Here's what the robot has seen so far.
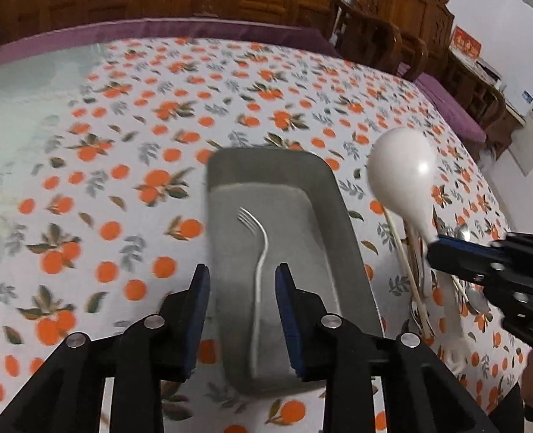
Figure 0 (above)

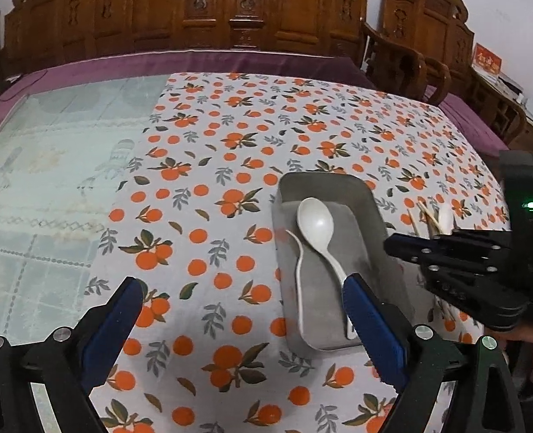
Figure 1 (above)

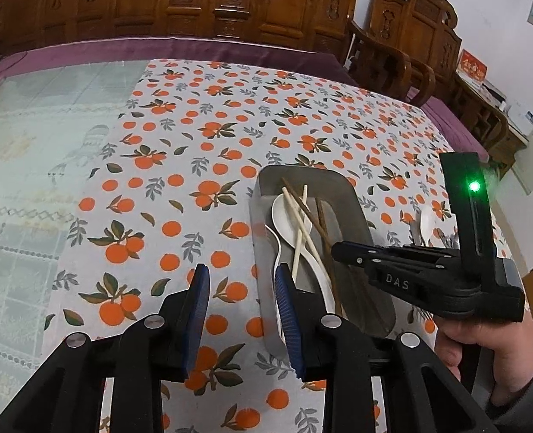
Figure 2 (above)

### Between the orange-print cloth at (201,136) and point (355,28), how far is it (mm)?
1083 mm

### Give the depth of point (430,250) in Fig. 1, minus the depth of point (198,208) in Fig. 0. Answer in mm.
-62 mm

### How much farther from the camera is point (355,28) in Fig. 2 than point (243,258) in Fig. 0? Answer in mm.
725 mm

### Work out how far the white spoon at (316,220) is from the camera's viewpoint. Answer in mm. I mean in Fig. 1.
317 mm

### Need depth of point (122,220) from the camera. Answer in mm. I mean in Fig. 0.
231 mm

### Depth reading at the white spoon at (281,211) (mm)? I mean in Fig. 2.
303 mm

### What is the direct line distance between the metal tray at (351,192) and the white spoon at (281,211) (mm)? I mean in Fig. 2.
93 mm

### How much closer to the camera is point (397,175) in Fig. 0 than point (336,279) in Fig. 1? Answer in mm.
152 mm

